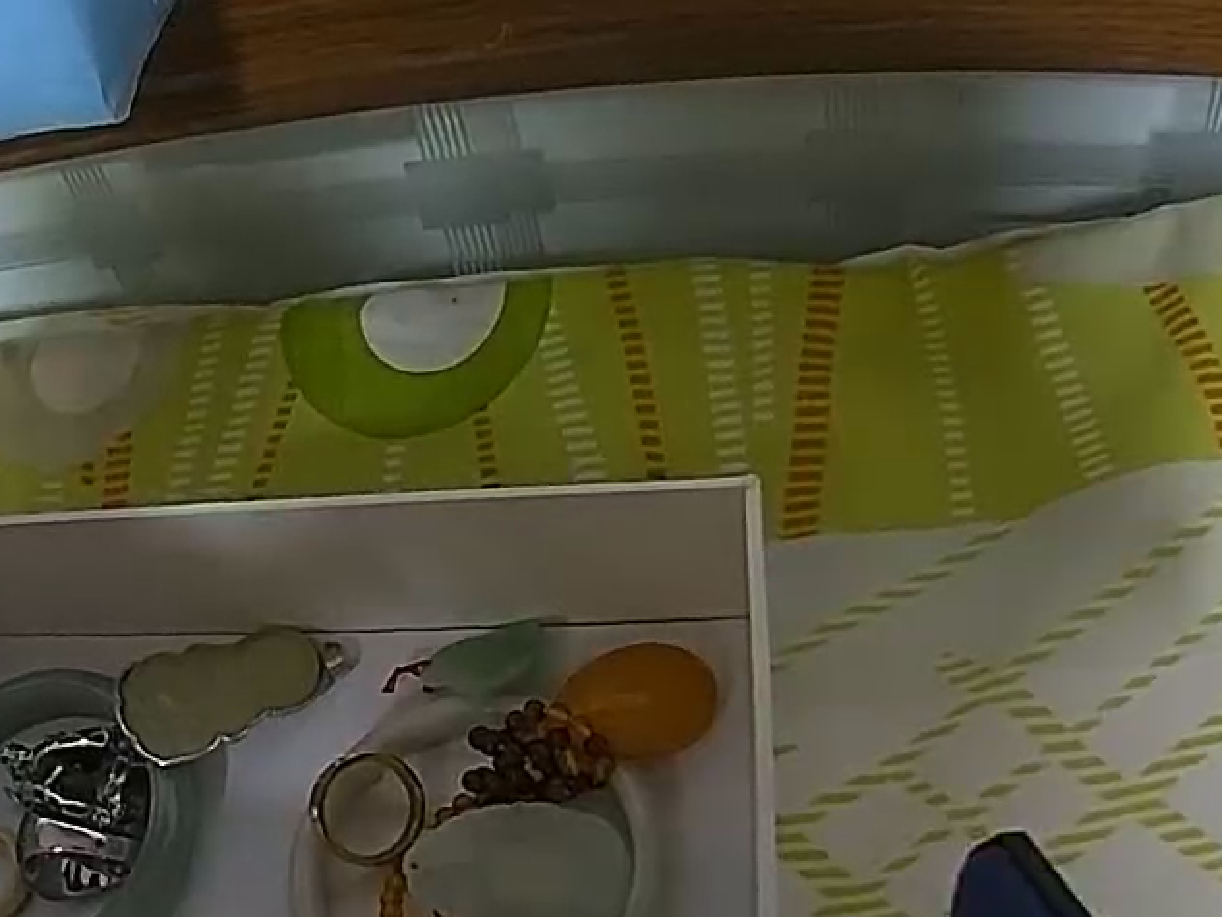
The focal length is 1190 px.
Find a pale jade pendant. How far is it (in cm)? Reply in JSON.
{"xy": [223, 695], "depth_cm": 23.5}
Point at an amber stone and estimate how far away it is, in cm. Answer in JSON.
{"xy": [639, 695], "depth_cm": 20.9}
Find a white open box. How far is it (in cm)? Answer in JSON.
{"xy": [704, 865], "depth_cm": 20.1}
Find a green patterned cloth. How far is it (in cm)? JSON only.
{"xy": [1151, 724], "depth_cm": 19.2}
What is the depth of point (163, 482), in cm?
27.5
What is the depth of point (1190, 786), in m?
0.185
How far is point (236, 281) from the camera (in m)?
0.312
